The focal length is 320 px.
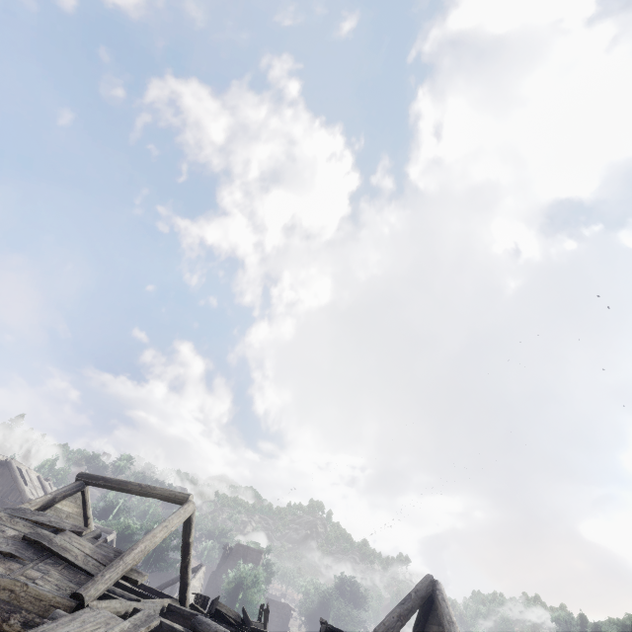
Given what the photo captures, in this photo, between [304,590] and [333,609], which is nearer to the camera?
[333,609]

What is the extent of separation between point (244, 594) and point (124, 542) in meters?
14.6

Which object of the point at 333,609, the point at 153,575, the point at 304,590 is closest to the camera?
the point at 153,575

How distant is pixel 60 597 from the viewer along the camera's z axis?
7.19 meters

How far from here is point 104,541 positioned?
970 cm

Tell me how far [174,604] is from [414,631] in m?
8.90

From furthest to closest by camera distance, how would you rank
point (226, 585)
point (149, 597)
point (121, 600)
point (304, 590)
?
point (304, 590) → point (226, 585) → point (149, 597) → point (121, 600)

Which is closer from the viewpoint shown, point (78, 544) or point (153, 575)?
point (78, 544)

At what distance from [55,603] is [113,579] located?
46.0 inches

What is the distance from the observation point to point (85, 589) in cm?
739

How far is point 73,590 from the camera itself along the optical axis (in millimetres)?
7574

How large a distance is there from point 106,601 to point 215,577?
44.9m

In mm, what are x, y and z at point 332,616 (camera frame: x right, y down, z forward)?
(2282, 42107, 44250)

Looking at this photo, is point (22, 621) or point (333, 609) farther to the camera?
point (333, 609)

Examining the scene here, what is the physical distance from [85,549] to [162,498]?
3461 mm

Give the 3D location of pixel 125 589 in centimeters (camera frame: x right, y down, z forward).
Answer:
(-734, 1054, 1220)

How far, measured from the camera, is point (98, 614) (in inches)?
273

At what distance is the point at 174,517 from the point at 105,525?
34553mm

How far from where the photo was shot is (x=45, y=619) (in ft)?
20.5

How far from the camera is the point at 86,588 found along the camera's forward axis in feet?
24.4

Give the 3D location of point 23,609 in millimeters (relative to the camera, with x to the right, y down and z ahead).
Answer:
(-6508, 6530, 7023)

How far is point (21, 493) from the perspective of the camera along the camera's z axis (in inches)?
1177

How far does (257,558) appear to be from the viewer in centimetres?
4422
